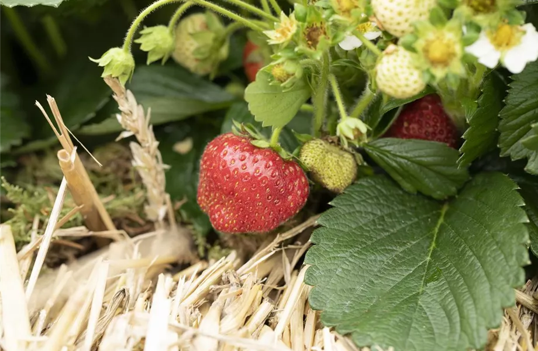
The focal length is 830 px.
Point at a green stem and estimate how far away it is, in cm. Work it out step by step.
Location: (321, 96)
Edges: (316, 136), (326, 51)
Span in pixels = √((326 - 316)² + (136 - 51)²) = 86 px
True span ≈ 3.0 cm
Distance from the camera = focal length · true span / span in pixels = 830 · 3.0 / 86 = 29.0 cm
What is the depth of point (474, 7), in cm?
25.7
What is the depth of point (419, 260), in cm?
29.1
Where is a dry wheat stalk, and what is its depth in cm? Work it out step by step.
Location: (142, 151)
Edges: (116, 78), (173, 226)
Span in pixels = √((173 - 116)² + (226 - 78)²) = 159 px
True span ≈ 6.0 cm
Distance from the camera = focal length · true span / span in pixels = 830 · 6.0 / 159 = 31.3 cm
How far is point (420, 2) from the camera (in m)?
0.256
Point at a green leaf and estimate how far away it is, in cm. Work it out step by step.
Location: (166, 96)
Edges: (78, 130), (233, 95)
Span in pixels = √((233 - 78)² + (130 - 95)²) = 159 px
True span ≈ 7.0 cm
Distance from the camera = focal length · true span / span in pixels = 830 · 7.0 / 159 = 36.5 cm
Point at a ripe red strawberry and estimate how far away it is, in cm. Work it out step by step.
Location: (248, 186)
Edges: (200, 169), (303, 205)
Span in pixels = √((303 - 200)² + (205 - 169)²) = 109 px
True span ≈ 3.8 cm
Distance from the camera = focal length · true span / span in pixels = 830 · 3.8 / 109 = 28.9 cm
